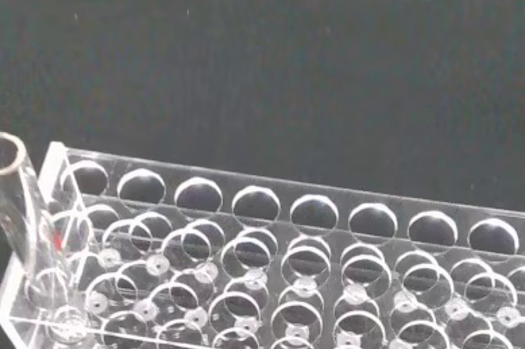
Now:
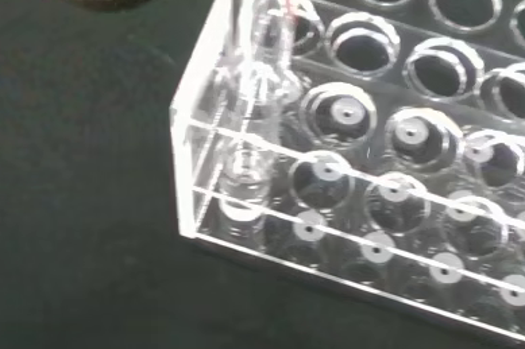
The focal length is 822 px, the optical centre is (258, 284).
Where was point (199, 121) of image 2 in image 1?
[18, 318]
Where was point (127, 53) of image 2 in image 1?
out of view
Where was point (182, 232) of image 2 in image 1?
out of view
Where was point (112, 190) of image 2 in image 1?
out of view
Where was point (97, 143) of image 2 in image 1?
out of view
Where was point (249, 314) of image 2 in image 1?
out of view
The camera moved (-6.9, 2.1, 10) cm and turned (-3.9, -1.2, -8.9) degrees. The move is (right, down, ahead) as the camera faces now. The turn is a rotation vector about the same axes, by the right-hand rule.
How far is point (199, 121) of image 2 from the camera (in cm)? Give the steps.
Match in image 1: (18, 318)
Lens distortion: small
Without the rotation = (18, 318) rotated by (3.9, 1.2, 8.9) degrees = (38, 226)
Shift in x = 38 - 199 = -161 px
Pixels from centre = 38 - 258 = -220 px
Depth = (focal length * move right - pixels from centre * move ahead) / shift = (822 * (-6.9) - (-220) * 10) / (-161) = (-5671.8 - (-2200)) / (-161) = -3471.8 / (-161) = 21.6 cm
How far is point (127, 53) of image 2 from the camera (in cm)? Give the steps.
Match in image 1: out of view, so can't triangulate
Depth by eye ≈ 30.8 cm
